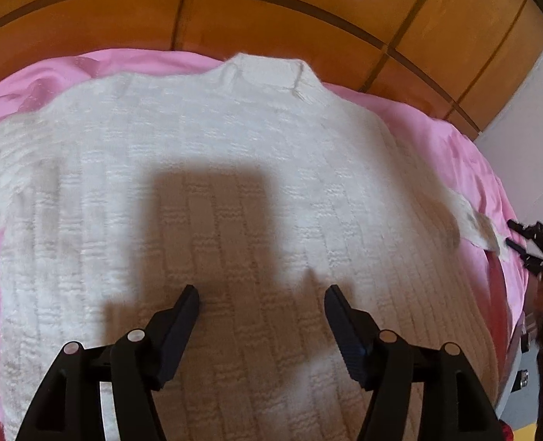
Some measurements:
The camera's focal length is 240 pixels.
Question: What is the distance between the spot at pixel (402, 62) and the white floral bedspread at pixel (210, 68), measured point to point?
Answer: Can't see any white floral bedspread

Question: Give me the depth of the spot at pixel (234, 222).
Answer: 15.2 cm

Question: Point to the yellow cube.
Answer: Not in frame

